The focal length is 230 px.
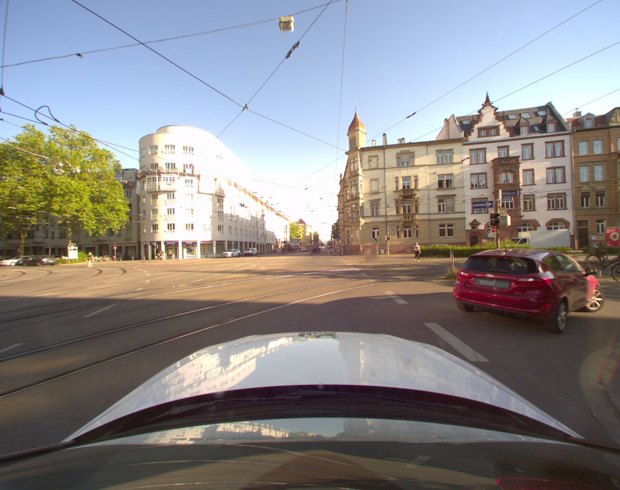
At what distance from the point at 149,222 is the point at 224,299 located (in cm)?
4531

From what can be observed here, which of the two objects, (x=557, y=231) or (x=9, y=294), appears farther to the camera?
(x=557, y=231)

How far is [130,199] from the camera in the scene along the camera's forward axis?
49.9 metres

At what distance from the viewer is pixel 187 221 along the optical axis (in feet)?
141

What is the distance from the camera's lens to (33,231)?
53.2 metres

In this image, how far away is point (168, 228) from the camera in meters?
42.1

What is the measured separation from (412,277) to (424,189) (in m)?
31.3

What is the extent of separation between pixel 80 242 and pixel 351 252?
5950 cm

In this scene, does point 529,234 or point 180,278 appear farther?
point 529,234

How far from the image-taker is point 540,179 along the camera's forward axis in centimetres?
3416

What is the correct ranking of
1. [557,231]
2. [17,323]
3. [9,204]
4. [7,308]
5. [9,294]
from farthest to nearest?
[9,204], [557,231], [9,294], [7,308], [17,323]

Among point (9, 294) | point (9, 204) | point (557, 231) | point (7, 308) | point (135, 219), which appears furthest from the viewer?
point (135, 219)

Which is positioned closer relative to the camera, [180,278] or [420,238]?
[180,278]

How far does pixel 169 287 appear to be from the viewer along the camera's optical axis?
966 centimetres

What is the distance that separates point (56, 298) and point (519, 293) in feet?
42.6

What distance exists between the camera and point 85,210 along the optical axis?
36.4m

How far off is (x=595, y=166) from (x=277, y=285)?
5192 centimetres

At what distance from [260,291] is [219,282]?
10.5ft

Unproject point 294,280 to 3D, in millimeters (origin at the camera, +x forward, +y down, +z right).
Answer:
(10297, 1628, -902)

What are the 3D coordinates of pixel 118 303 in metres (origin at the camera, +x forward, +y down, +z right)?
(6.91, 1.74, -5.84)

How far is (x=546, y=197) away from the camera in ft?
112

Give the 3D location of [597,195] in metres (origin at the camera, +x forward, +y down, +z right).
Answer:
(32.88, -6.76, 40.07)

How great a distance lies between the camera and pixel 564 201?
3376 centimetres
